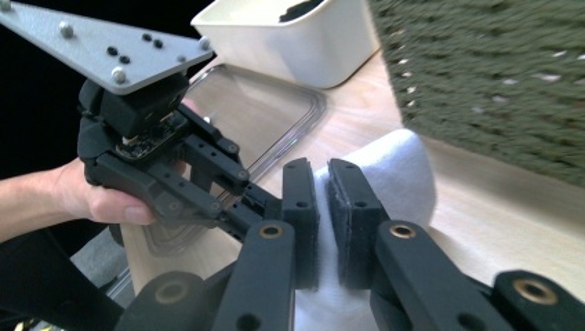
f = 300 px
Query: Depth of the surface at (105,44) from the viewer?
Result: 15.0 cm, roughly.
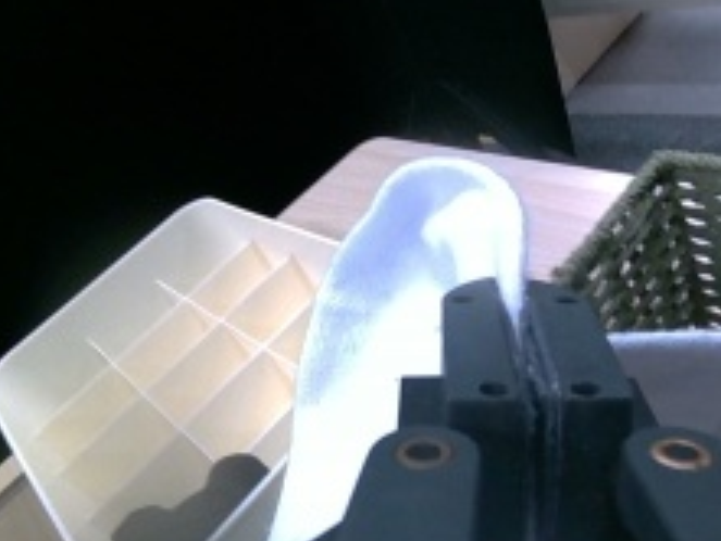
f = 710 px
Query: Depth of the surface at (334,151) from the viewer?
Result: 166.7 cm, roughly.
